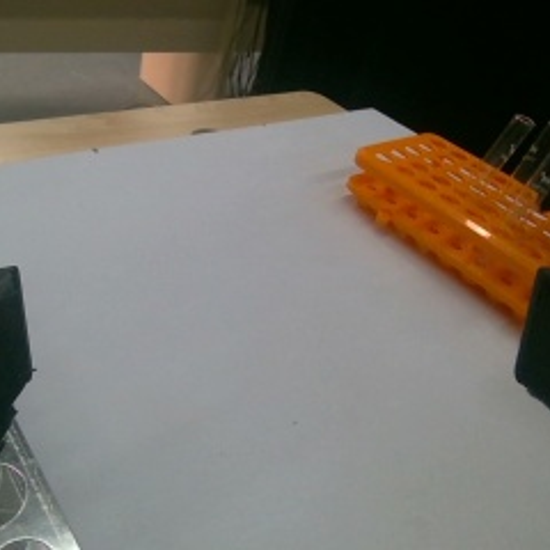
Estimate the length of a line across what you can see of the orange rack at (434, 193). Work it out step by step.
Real size ~ 7.8 cm
Edges: (482, 290), (536, 197)
Size in pixels = sqrt((536 - 482)**2 + (290 - 197)**2) = 108 px
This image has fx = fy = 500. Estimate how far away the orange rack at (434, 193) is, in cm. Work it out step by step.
Depth = focal length * real size / size in pixels = 500 * 7.8 / 108 = 36.1 cm
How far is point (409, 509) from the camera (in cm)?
23.6
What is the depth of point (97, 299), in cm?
29.6
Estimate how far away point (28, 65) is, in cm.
222.1
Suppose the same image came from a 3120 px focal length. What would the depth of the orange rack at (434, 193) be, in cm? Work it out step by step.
Depth = focal length * real size / size in pixels = 3120 * 7.8 / 108 = 225.3 cm
